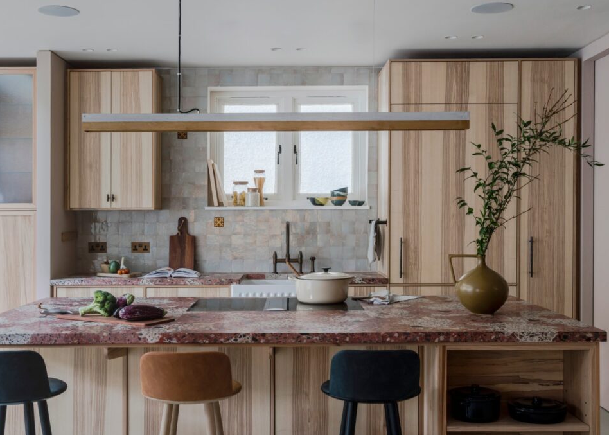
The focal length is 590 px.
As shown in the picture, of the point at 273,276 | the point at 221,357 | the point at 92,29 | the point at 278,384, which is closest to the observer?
the point at 221,357

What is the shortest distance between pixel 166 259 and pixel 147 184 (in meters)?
0.72

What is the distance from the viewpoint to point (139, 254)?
500 centimetres

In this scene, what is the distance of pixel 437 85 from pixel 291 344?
9.12 feet

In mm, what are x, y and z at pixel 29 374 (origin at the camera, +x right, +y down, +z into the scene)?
(-1009, 574, 2140)

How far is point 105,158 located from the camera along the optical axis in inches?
183

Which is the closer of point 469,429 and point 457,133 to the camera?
point 469,429

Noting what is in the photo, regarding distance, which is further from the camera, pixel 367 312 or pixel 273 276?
pixel 273 276

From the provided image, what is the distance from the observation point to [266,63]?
16.0 ft

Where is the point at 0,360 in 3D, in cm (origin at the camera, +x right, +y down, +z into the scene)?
(-110, 52, 211)

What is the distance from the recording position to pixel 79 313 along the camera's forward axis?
2.71 meters

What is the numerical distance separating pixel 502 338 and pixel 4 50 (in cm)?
411

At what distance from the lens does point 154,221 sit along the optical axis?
5.00 meters

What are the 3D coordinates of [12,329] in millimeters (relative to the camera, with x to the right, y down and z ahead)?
(-1177, 453, 2356)

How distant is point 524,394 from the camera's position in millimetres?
2686

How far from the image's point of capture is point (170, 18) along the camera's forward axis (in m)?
3.77

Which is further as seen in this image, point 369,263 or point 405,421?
point 369,263

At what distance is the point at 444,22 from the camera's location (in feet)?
12.8

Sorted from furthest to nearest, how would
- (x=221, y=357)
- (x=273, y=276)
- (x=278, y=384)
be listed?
(x=273, y=276) > (x=278, y=384) > (x=221, y=357)

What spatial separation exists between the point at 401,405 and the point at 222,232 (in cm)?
269

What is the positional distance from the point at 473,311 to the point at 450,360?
247mm

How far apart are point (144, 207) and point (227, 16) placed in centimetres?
171

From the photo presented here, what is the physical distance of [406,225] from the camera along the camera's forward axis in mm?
4425
